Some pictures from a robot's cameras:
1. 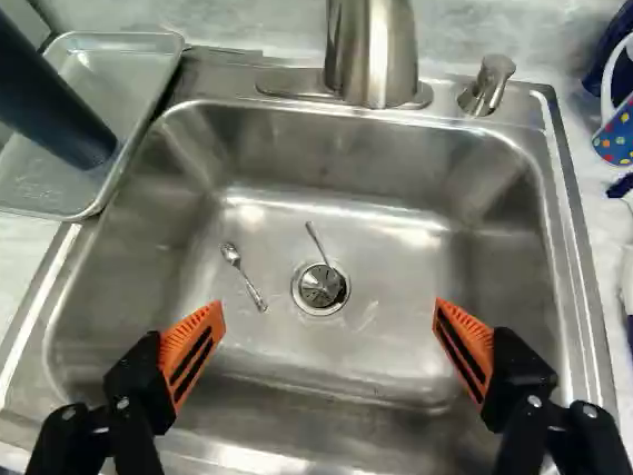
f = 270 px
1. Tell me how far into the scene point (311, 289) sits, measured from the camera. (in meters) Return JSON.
{"result_m": 0.509}
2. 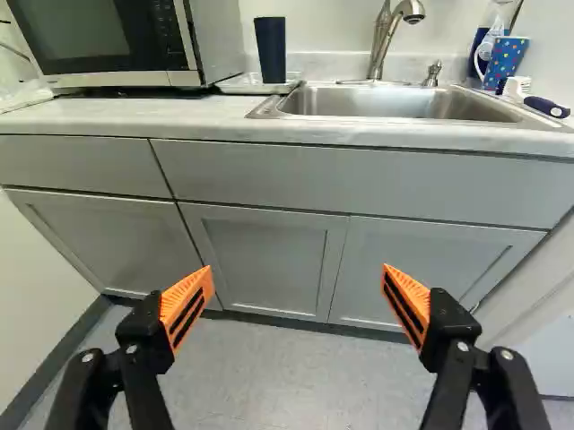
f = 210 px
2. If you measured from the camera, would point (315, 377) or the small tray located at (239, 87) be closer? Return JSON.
{"result": "small tray located at (239, 87)"}
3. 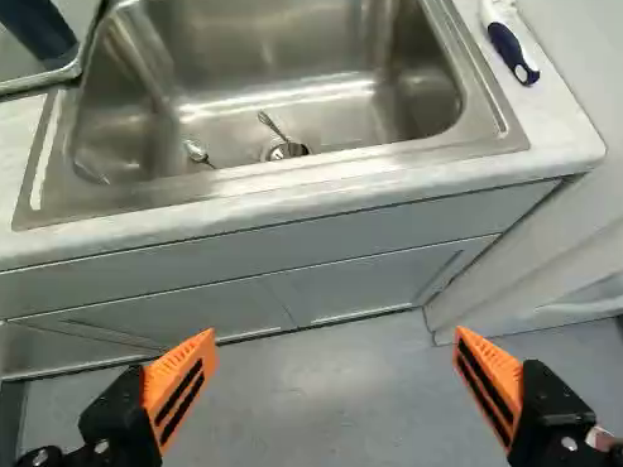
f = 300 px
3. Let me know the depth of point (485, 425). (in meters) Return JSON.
{"result_m": 0.943}
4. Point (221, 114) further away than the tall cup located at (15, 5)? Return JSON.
{"result": true}
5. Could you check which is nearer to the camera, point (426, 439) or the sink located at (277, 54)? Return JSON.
{"result": "sink located at (277, 54)"}
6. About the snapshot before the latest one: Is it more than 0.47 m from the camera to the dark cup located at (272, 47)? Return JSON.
{"result": true}
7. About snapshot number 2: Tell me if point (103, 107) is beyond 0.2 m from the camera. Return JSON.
{"result": true}
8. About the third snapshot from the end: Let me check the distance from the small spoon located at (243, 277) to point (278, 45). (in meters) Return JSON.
{"result_m": 0.402}
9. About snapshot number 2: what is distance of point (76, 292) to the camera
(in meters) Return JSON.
{"result_m": 0.912}
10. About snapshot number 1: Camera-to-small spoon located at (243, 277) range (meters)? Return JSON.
{"result_m": 0.517}
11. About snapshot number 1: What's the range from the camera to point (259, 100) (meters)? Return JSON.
{"result_m": 0.401}
